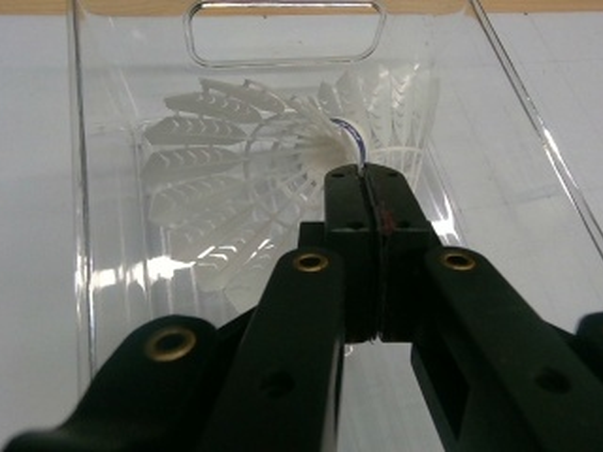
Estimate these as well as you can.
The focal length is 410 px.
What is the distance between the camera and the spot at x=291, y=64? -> 0.245 meters
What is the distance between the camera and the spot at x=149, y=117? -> 0.216 meters
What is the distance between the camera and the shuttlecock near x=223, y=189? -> 0.171 meters
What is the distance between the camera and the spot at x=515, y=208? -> 0.221 meters
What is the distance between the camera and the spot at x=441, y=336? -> 0.071 meters
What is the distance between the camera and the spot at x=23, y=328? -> 0.169 meters
